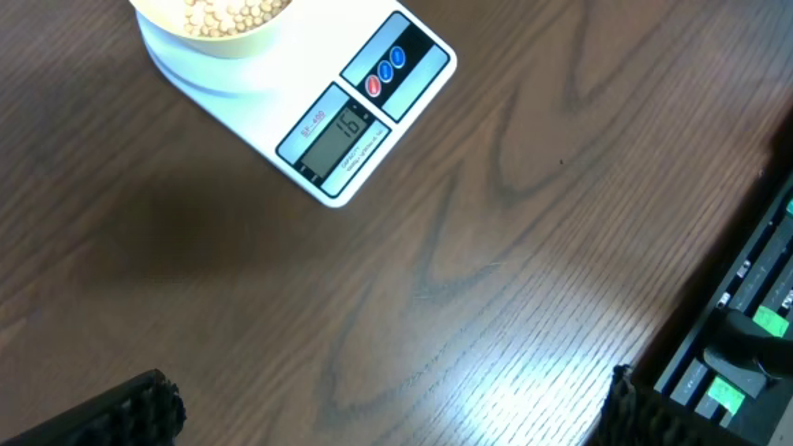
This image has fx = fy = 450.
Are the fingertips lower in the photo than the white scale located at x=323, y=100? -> Yes
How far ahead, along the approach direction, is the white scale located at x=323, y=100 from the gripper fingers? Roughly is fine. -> 26 cm
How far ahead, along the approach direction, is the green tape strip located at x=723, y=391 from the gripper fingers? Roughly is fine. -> 17 cm
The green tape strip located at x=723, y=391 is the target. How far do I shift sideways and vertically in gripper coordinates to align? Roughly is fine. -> 24 cm right; 16 cm down
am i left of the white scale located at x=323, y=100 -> No
